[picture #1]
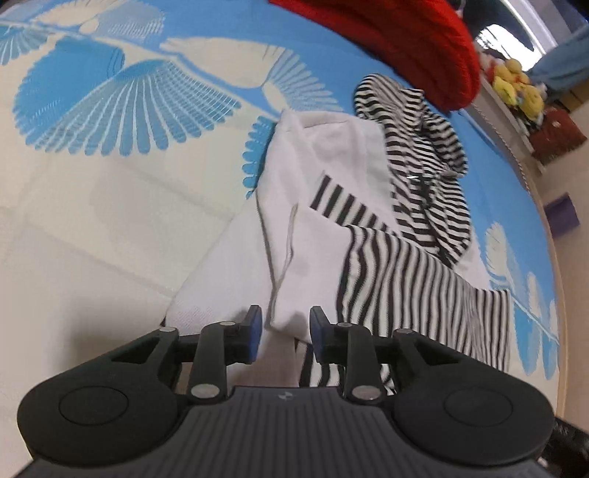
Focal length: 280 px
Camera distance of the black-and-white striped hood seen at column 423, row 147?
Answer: about 41 centimeters
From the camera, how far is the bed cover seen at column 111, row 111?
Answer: about 19 centimeters
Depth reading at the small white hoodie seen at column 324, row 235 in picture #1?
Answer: about 23 centimeters
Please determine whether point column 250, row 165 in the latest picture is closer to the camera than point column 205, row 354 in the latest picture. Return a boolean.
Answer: false
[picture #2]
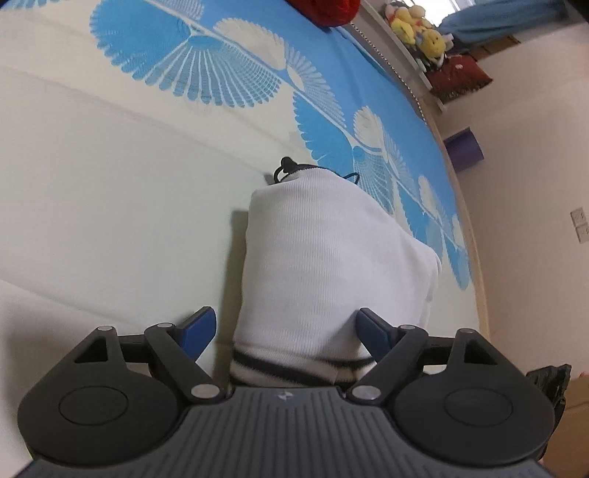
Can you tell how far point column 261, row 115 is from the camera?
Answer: about 29 centimeters
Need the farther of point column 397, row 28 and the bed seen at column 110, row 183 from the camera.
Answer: point column 397, row 28
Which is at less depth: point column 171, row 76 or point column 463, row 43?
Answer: point column 171, row 76
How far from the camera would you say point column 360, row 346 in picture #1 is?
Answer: about 8 centimeters
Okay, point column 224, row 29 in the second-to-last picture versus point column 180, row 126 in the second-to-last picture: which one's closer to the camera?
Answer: point column 180, row 126 in the second-to-last picture
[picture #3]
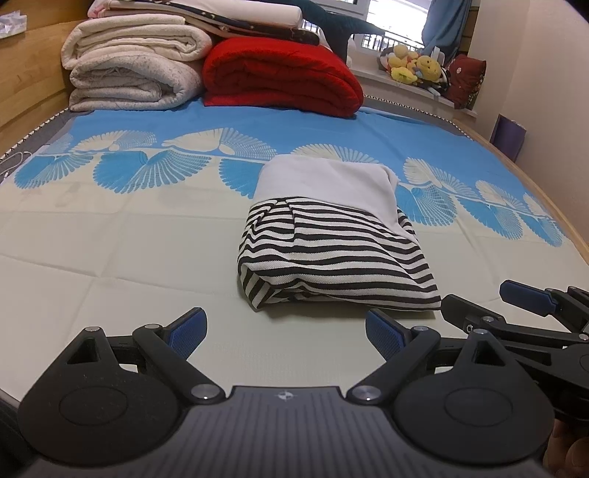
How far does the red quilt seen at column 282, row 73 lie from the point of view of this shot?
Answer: about 77 centimeters
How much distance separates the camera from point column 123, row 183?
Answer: about 45 centimeters
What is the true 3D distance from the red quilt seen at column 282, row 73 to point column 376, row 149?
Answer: about 40 centimeters
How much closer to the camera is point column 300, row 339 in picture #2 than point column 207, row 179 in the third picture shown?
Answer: 35 centimeters
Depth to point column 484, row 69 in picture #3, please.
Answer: about 104 centimeters
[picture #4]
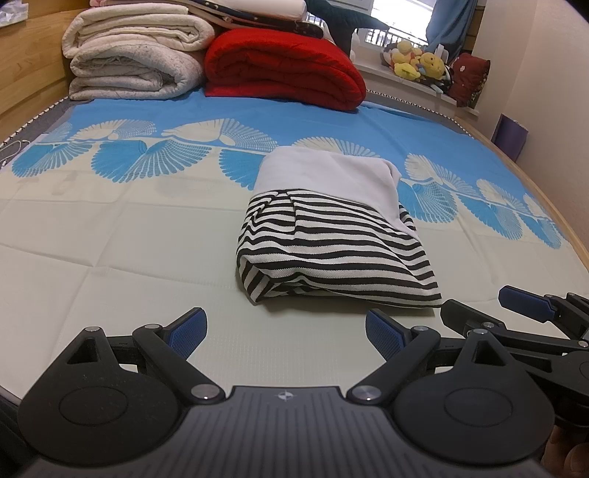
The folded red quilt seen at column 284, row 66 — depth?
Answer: about 75 centimeters
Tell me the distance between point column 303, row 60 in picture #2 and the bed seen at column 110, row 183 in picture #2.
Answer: about 44 centimeters
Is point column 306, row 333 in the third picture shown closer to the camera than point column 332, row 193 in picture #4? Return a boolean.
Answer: true
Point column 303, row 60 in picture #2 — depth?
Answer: about 43 centimeters
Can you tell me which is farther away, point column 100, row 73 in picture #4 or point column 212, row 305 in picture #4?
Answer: point column 100, row 73 in picture #4
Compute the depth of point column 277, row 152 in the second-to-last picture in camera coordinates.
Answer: about 62 centimeters
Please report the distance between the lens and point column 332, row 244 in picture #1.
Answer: about 23 centimeters
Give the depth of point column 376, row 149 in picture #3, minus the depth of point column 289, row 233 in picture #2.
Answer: 57 centimeters
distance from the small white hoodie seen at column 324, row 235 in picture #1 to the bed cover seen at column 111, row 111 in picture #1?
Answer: about 22 centimeters
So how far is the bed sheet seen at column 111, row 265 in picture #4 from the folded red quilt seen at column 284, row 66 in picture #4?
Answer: about 79 centimeters
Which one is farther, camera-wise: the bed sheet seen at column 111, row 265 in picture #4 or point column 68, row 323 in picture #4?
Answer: the bed sheet seen at column 111, row 265 in picture #4
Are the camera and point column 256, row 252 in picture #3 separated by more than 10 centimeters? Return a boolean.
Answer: true
